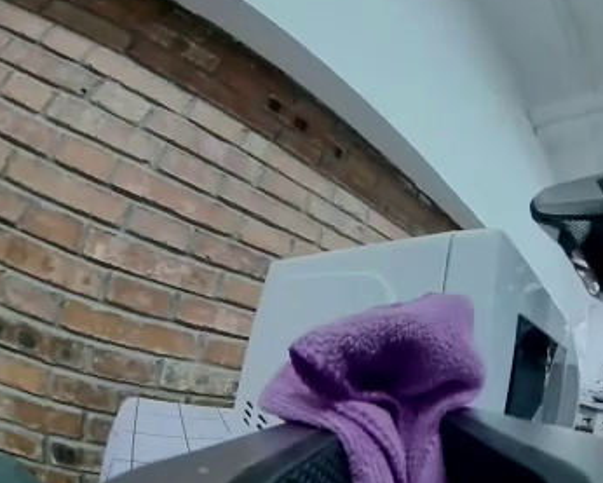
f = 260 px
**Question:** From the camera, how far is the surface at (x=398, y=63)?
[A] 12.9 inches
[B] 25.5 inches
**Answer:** [B]

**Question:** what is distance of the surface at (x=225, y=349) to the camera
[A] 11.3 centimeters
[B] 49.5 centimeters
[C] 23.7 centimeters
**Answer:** [B]

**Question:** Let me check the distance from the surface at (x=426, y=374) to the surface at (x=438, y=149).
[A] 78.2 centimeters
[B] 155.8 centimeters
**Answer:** [A]

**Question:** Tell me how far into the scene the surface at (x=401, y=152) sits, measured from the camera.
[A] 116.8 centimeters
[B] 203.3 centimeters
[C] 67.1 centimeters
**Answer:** [C]

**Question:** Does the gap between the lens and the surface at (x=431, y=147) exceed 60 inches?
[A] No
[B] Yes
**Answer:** [A]

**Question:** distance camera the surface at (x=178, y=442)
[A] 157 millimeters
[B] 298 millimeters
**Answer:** [B]

